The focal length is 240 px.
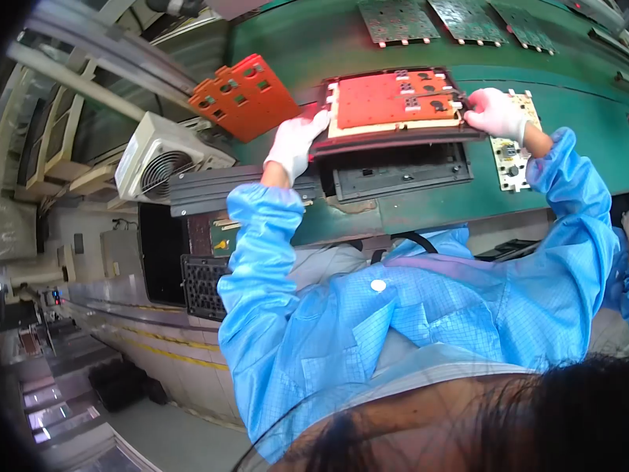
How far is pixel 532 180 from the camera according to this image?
21.9 centimetres

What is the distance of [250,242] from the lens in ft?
1.079

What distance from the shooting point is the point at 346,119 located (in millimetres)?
350

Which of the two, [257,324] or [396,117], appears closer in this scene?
[257,324]

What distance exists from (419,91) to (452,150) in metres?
0.135

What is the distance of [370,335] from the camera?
0.224 m

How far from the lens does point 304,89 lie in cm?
47.8

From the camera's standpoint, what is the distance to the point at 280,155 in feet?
1.110

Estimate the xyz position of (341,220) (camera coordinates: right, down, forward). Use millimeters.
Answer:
(53, -31, 476)

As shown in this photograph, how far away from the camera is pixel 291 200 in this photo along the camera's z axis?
34.9 cm

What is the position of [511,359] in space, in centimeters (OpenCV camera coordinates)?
(17.7, 11.7, 14.5)

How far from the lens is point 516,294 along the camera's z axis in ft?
0.610

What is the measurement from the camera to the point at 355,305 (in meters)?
0.280

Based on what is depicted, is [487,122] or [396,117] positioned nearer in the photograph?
[487,122]

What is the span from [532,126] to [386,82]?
271 mm

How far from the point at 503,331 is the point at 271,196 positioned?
0.324 meters

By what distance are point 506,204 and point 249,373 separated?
0.512 meters

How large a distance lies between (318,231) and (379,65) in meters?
0.390

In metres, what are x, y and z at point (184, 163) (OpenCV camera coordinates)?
(-0.253, -0.137, 0.401)

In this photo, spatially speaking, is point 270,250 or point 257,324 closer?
point 257,324

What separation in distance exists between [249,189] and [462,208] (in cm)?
37.9
